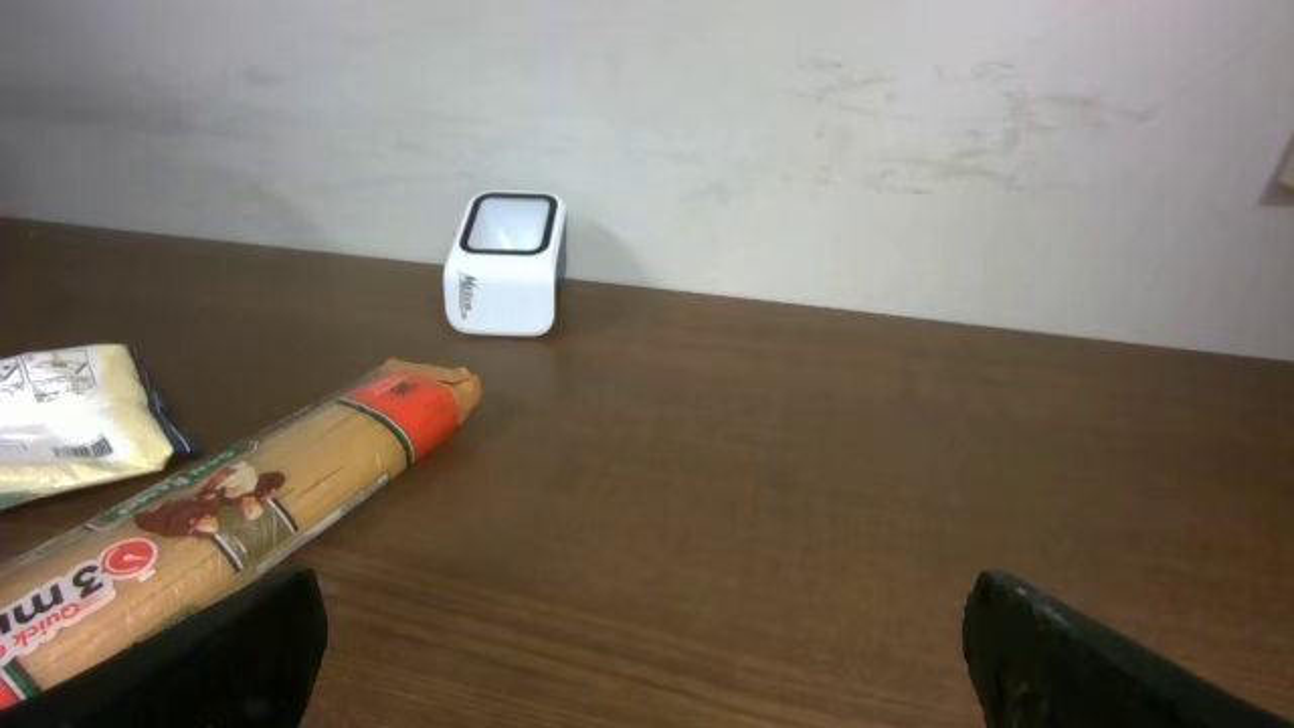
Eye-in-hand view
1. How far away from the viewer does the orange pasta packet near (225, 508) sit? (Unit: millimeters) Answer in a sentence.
The orange pasta packet near (225, 508) sits 306 mm from the camera.
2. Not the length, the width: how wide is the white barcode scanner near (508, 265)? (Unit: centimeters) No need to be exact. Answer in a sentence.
Edge to edge, the white barcode scanner near (508, 265) spans 9 cm.
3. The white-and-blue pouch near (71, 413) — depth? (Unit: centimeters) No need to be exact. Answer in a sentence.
From the viewpoint of this photo, the white-and-blue pouch near (71, 413) is 38 cm away.
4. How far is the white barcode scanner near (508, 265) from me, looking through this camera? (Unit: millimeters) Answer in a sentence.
The distance between the lens and the white barcode scanner near (508, 265) is 526 mm.
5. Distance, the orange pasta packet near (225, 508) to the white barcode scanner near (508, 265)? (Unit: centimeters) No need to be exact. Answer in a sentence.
The real-world distance between the orange pasta packet near (225, 508) and the white barcode scanner near (508, 265) is approximately 28 cm.
